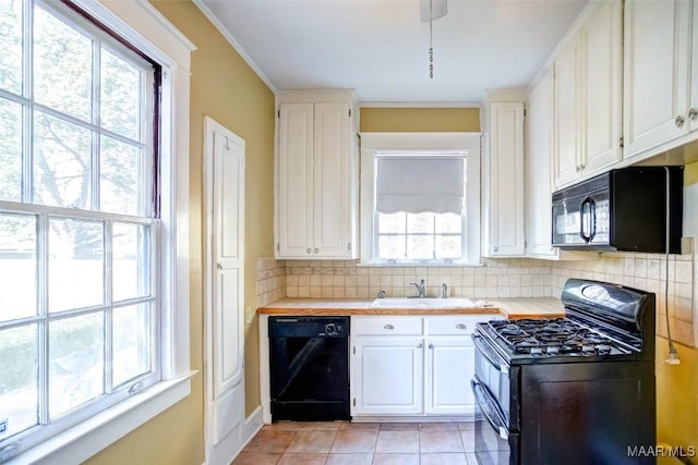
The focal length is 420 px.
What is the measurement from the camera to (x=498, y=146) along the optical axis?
3.37 m

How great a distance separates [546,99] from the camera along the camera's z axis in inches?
113

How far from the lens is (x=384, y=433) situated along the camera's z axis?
2.96 m

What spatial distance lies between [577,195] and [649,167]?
37 centimetres

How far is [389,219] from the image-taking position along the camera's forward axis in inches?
148

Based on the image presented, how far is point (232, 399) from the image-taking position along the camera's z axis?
2.57 m

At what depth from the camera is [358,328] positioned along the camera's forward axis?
3.09m

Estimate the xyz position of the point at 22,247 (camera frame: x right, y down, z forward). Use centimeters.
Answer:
(-97, 5, 124)

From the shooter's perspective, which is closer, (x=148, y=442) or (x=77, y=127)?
(x=77, y=127)

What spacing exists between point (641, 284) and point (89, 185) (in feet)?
8.64

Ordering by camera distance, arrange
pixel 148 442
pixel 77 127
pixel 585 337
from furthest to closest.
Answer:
pixel 585 337 → pixel 148 442 → pixel 77 127

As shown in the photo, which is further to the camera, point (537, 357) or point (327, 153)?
point (327, 153)

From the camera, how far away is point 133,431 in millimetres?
1611

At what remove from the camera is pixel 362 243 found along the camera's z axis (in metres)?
3.72

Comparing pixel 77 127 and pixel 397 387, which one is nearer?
pixel 77 127

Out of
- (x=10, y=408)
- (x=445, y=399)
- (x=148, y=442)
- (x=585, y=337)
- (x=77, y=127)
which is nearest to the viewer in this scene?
(x=10, y=408)

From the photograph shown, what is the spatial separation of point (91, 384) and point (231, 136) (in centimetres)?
156

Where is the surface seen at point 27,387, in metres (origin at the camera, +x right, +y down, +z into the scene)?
(-0.96, 0.46, 1.24)

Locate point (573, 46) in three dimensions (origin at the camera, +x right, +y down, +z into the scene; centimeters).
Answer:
(129, -107, 239)

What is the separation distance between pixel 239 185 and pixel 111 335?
1301 mm

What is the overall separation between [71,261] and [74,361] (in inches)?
13.3

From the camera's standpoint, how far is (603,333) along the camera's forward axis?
201 cm

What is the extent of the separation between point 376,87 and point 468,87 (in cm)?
73
